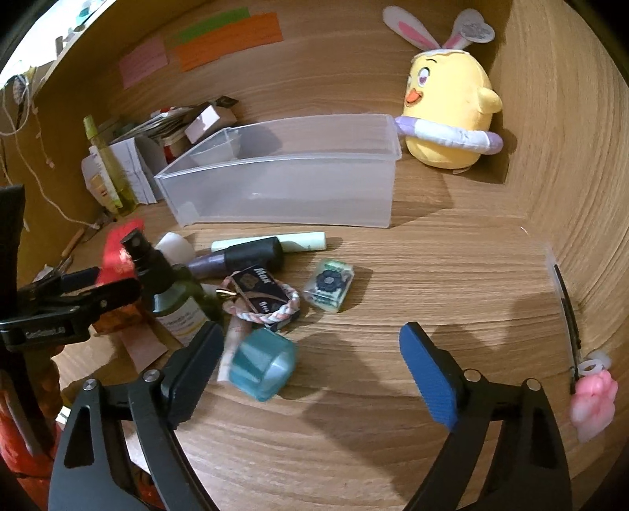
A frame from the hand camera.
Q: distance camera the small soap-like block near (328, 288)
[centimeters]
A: 16.3 cm.
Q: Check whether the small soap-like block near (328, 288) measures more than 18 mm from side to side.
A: Yes.
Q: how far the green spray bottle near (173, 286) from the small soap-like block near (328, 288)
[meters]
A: 0.100 m.
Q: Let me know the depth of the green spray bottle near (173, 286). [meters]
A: 0.127 m.
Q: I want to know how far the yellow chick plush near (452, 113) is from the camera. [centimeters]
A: 20.2 cm.
